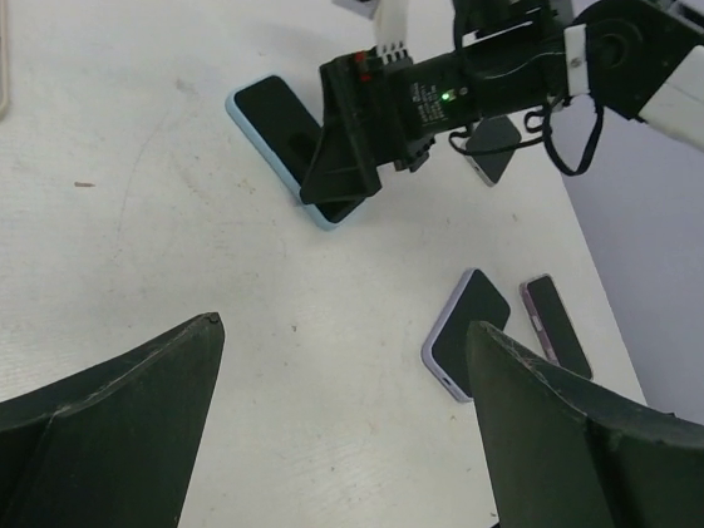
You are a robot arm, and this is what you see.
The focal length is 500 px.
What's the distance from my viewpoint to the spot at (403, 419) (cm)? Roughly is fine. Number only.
44

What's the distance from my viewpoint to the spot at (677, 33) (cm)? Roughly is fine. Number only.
27

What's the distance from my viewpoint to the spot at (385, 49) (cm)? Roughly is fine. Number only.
37

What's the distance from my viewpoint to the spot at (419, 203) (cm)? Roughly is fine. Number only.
55

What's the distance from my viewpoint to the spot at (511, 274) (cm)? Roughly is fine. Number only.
62

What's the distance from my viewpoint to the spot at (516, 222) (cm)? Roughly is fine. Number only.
67

